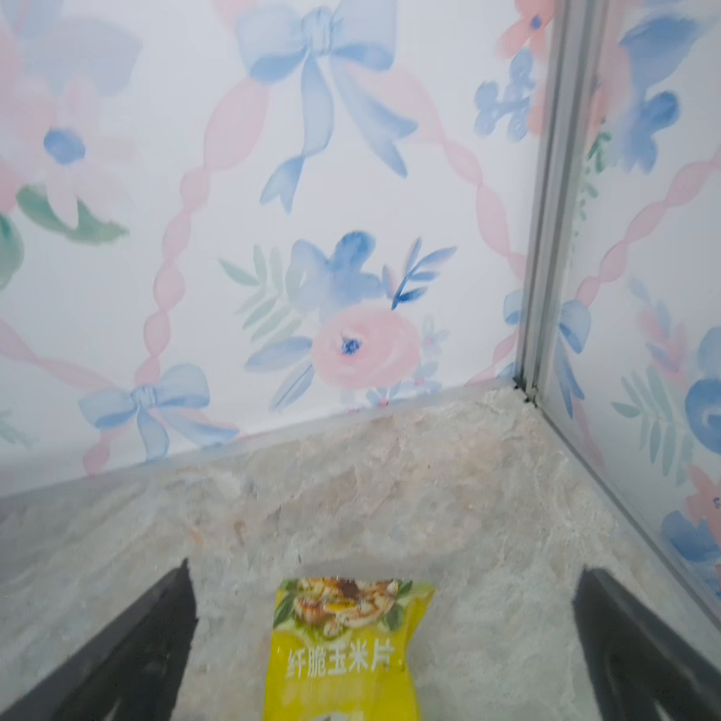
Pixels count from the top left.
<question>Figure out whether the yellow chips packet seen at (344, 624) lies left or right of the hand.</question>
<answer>left</answer>
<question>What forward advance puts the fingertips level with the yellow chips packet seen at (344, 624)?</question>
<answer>~11.5 cm</answer>
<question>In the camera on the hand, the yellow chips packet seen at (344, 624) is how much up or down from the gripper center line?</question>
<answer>19.7 cm down</answer>
